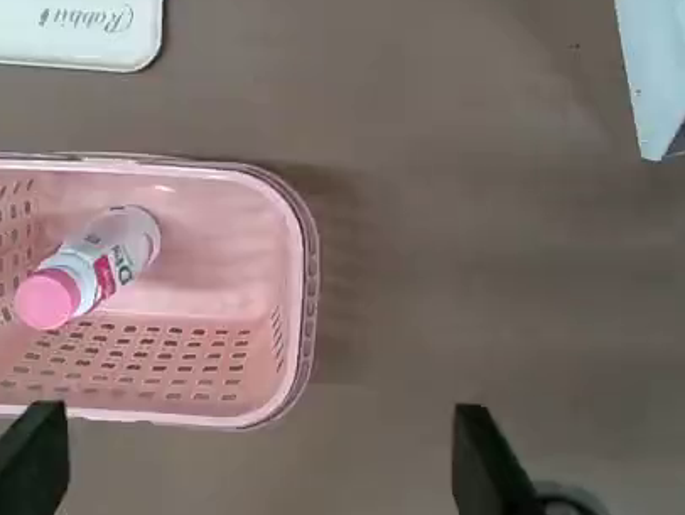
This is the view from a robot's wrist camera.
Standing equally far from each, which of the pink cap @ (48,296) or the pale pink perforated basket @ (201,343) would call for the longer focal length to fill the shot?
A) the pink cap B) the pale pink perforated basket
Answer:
A
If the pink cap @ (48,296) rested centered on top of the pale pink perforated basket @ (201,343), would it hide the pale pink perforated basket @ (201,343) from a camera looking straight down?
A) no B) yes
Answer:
A
